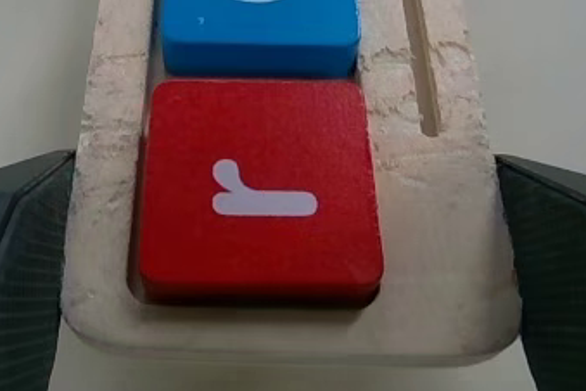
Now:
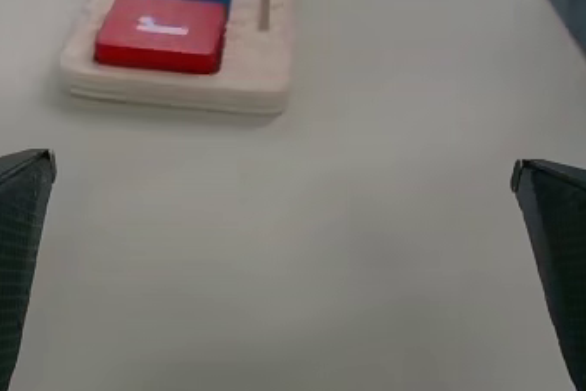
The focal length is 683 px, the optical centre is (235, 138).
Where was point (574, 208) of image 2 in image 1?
on the gripper
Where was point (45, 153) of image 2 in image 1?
on the gripper
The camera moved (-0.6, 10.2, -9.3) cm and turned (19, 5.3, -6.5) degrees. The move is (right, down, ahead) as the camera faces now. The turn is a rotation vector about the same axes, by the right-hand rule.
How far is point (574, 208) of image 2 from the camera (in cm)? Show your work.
In image 1: it moves with the camera, so can't triangulate
Depth by eye ~ 8.6 cm
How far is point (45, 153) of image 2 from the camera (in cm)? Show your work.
In image 1: it moves with the camera, so can't triangulate
Depth by eye ~ 10.1 cm
